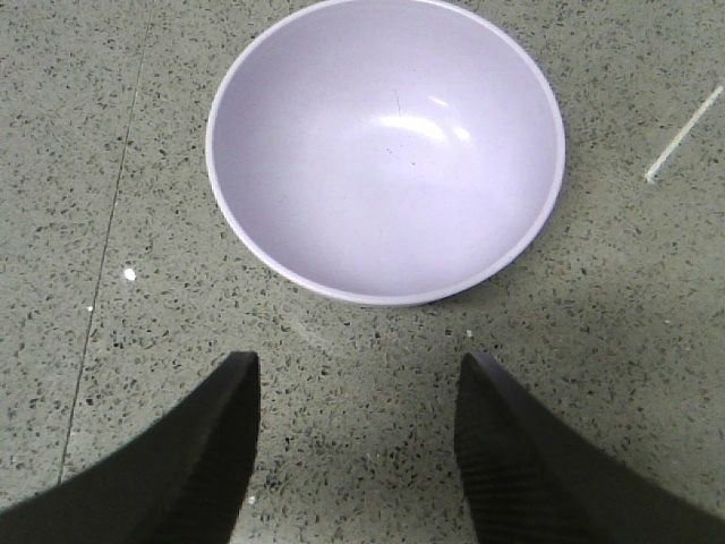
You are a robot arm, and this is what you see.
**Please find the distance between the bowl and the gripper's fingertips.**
About 164 mm.

